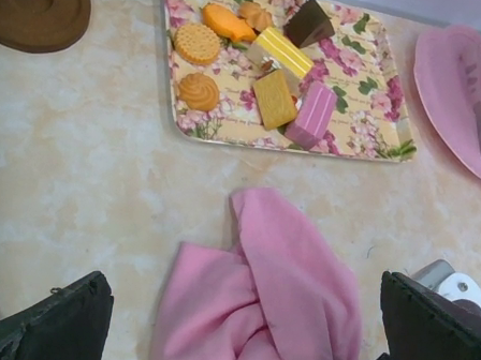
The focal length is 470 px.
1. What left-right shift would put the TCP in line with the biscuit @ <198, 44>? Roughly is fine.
5 centimetres left
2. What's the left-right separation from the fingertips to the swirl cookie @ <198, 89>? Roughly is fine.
5 centimetres left
